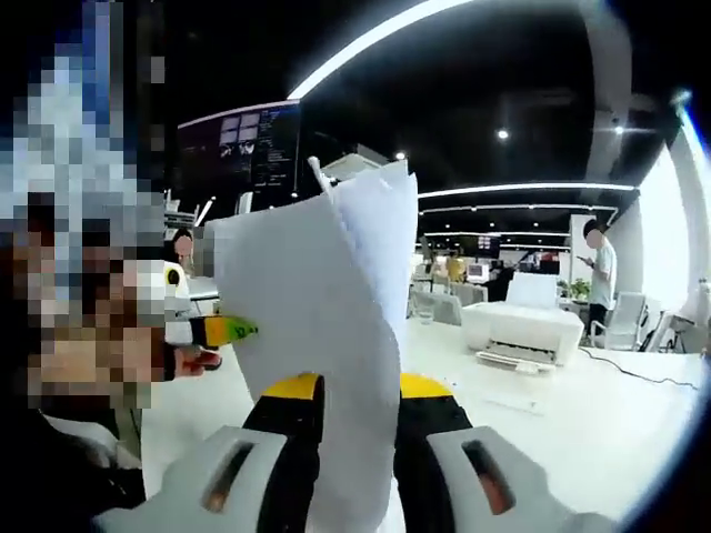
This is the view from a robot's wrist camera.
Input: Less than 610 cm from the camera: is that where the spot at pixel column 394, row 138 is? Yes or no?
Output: Yes
